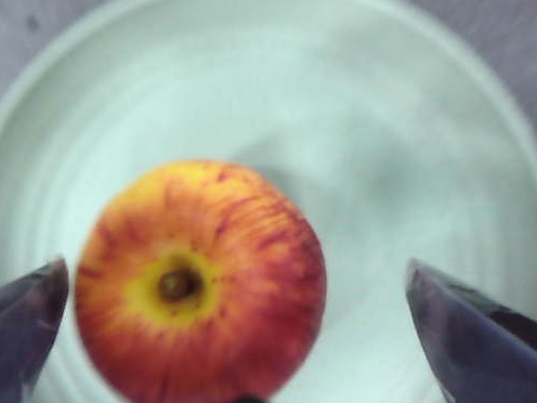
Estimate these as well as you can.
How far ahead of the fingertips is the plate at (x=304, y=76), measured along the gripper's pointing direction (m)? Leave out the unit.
0.077

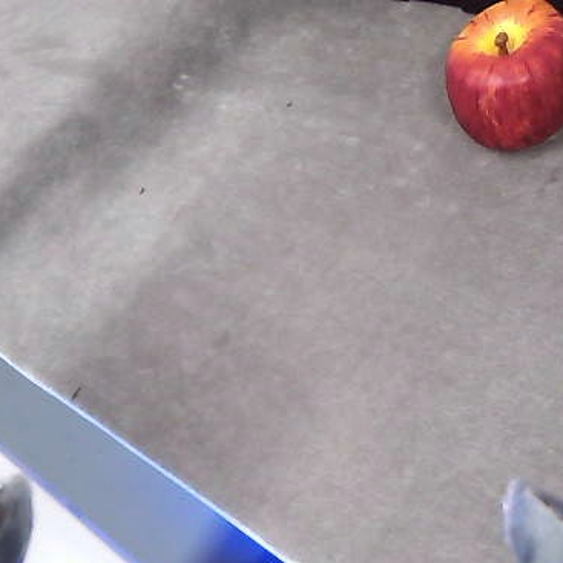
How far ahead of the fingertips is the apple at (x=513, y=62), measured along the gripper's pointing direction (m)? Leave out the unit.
0.269

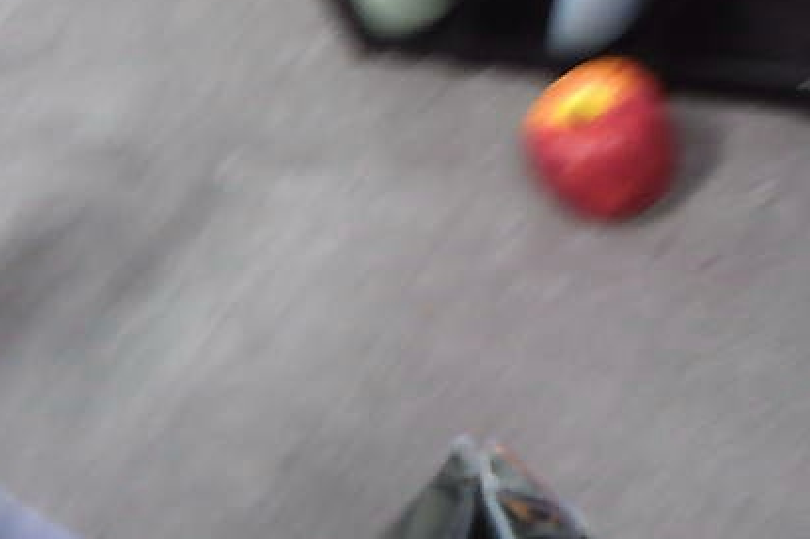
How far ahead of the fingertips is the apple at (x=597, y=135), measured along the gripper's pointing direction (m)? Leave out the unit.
0.289

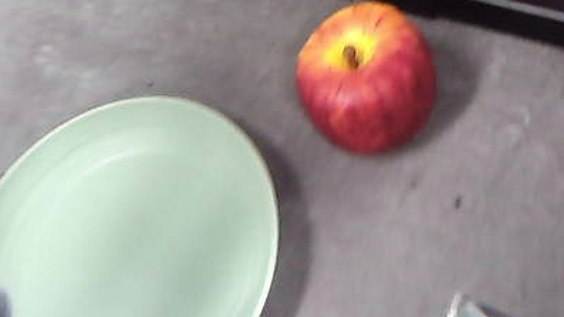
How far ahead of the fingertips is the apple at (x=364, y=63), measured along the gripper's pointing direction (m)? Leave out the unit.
0.197

